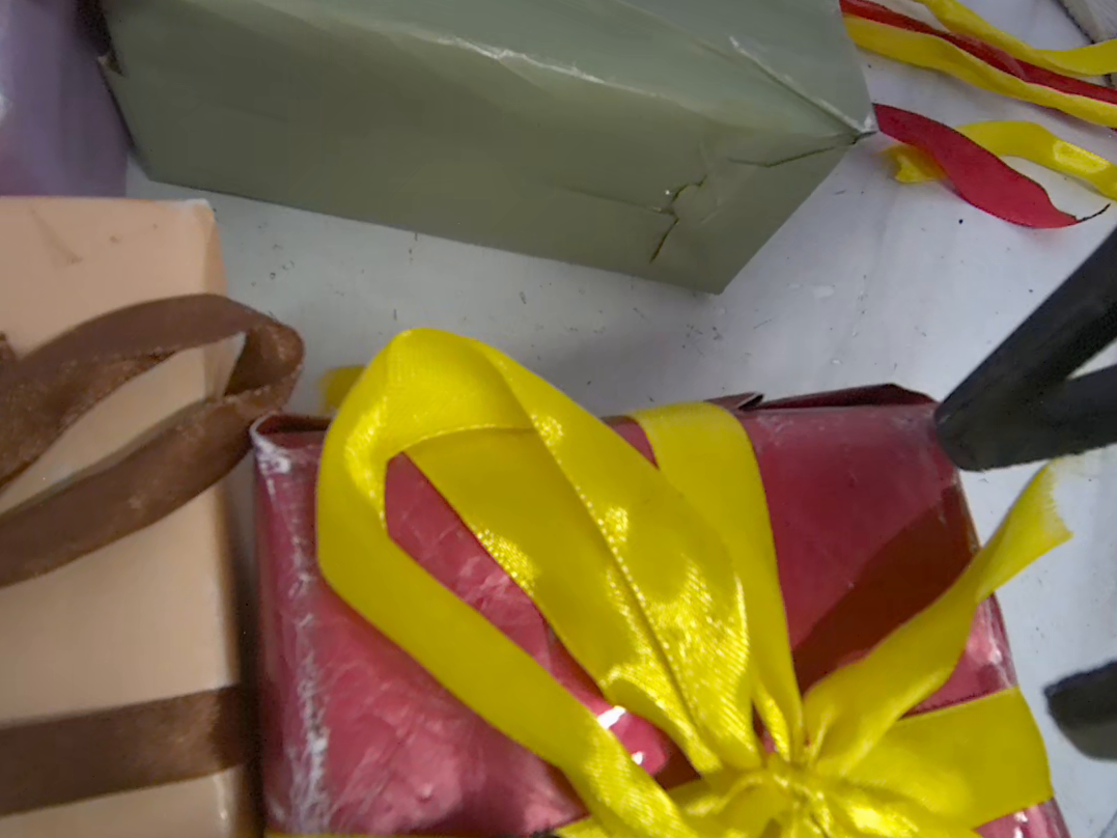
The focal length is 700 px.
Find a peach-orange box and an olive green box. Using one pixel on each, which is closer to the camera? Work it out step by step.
Peach-orange box: at (78, 646), depth ~ 9.7 cm
Olive green box: at (475, 61), depth ~ 14.7 cm
Depths: 9.7 < 14.7
Answer: peach-orange box
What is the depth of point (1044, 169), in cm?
30.2
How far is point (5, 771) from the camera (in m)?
0.089
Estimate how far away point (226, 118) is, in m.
0.163
